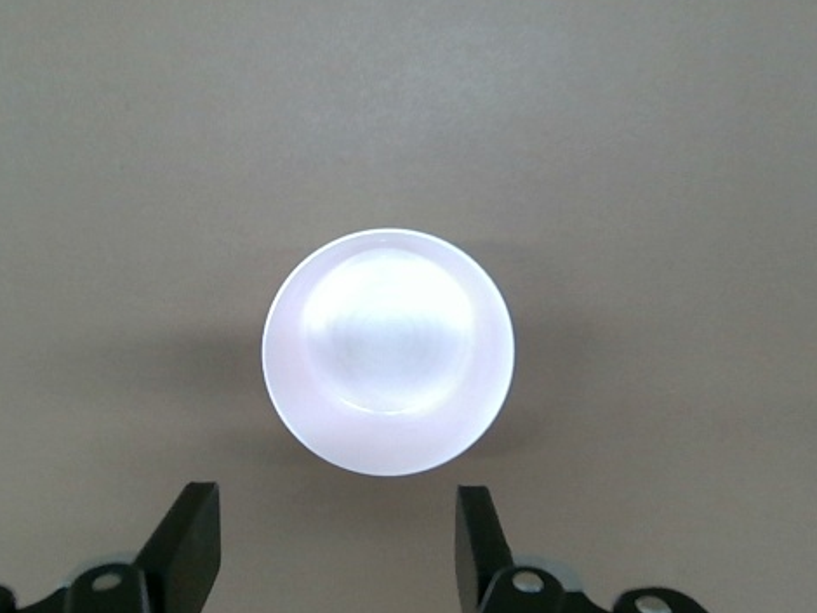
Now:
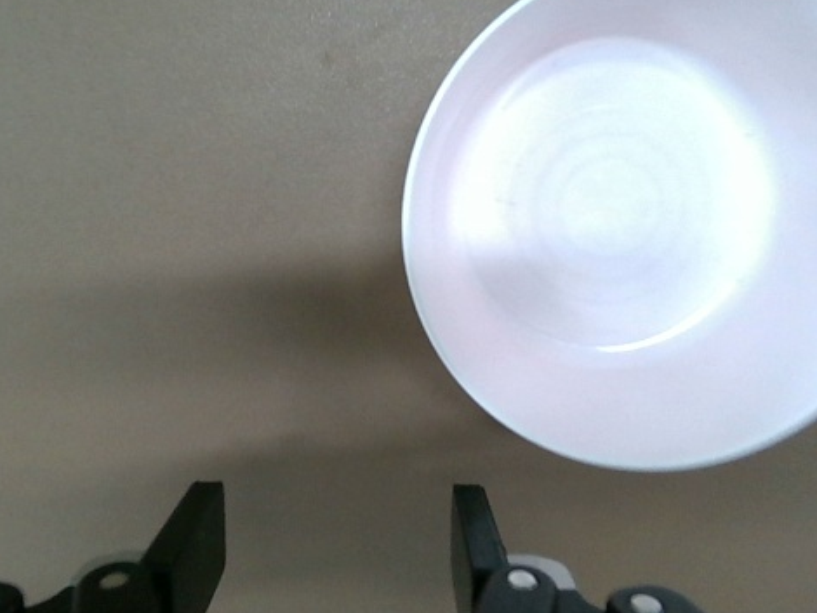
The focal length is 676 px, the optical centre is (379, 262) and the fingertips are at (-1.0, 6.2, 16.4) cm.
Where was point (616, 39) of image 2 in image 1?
[393, 250]
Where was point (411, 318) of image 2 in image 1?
[262, 377]
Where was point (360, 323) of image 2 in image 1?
[244, 369]
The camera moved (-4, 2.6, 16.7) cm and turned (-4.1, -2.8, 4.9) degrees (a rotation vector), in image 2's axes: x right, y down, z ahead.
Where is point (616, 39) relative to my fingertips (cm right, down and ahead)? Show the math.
Same point in image 1: (393, 250)
Lens distortion: small
Without the rotation = (393, 250) rotated by (4.1, 2.8, -4.9) degrees = (423, 199)
Parallax in x = 423 − 616 = -193 px
Pixels from centre = 423 − 379 = 44 px
Depth = (focal length × move right − pixels from centre × move ahead) ÷ parallax = (676 × (-4) − 44 × 16.7) ÷ (-193) = (-2704 − 734.8) ÷ (-193) = -3438.8 ÷ (-193) = 17.8 cm
Right of the camera = (x − centre x) × depth ÷ focal length = (616 − 379) × 17.8 ÷ 676 = 6.2 cm
Down from the camera = (y − centre y) × depth ÷ focal length = (39 − 262) × 17.8 ÷ 676 = -5.9 cm
Offset = (right, down, depth) − fingertips = (6.2, -5.9, 17.8) − (-1.0, 6.2, 16.4) = (7.2, -12.1, 1.4) cm
Would closing now pinch that exact spot? no
